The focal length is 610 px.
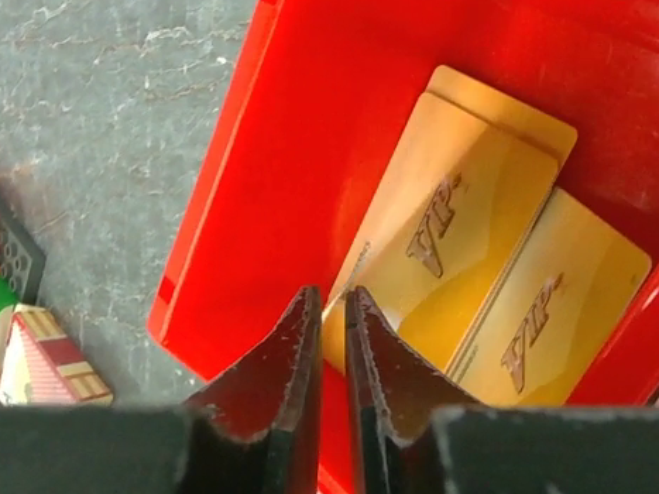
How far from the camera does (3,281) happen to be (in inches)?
16.14

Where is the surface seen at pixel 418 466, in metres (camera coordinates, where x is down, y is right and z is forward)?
(0.016, 0.006, 0.044)

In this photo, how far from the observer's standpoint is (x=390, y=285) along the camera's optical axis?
0.693ft

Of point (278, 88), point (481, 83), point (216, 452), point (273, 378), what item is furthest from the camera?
point (481, 83)

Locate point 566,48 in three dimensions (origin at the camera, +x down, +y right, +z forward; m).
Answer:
(-0.058, 0.069, 0.175)

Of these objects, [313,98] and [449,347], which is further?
[449,347]

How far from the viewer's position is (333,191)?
0.652ft

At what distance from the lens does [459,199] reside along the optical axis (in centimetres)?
19.2

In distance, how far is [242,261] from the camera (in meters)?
0.186

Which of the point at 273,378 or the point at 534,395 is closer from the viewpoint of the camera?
the point at 273,378

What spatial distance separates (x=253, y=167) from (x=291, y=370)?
8.7cm

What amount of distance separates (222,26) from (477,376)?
0.192m

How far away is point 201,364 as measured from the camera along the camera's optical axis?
199 mm

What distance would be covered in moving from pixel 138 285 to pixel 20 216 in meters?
0.146

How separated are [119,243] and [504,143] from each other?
0.233 metres

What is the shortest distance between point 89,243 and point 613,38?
298mm

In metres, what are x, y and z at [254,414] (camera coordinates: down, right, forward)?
(0.021, -0.009, 0.076)

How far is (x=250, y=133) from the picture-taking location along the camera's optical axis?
0.161 m

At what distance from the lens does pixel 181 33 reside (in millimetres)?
297

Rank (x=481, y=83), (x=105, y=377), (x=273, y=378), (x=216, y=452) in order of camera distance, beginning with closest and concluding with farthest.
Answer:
(x=216, y=452) → (x=273, y=378) → (x=481, y=83) → (x=105, y=377)

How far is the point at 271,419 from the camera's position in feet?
0.242

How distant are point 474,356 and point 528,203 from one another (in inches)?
1.98

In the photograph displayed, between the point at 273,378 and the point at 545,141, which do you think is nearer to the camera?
the point at 273,378
